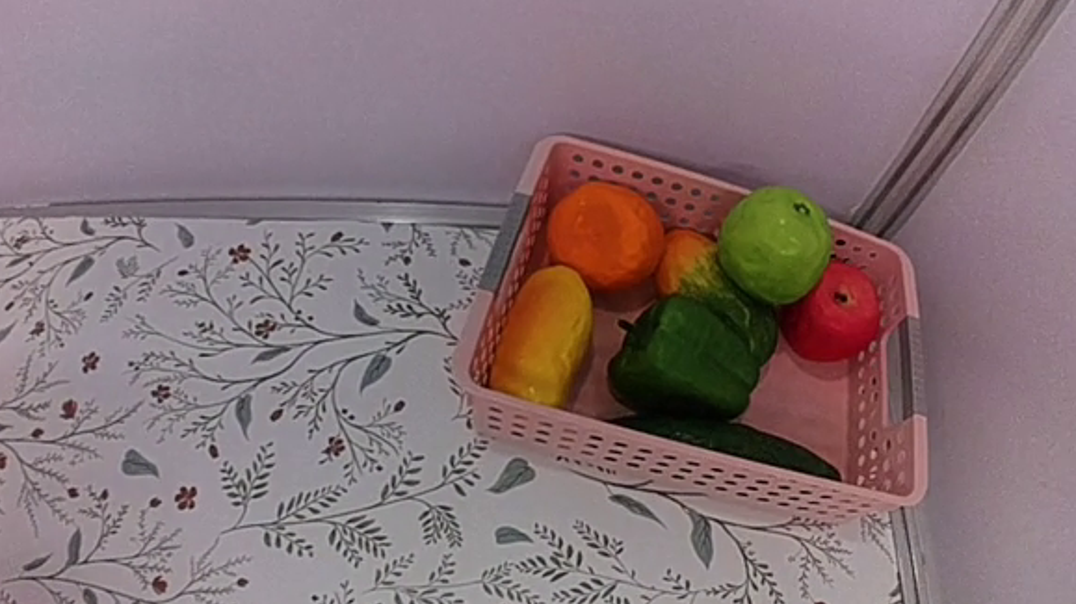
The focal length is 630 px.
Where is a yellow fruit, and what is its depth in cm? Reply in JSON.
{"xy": [541, 357], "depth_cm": 37.6}
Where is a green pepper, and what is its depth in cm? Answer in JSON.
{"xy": [681, 363], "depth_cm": 38.0}
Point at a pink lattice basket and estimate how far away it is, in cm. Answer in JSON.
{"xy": [855, 413], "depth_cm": 43.7}
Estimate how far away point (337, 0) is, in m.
0.34
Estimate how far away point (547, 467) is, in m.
0.40
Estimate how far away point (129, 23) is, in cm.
32.6
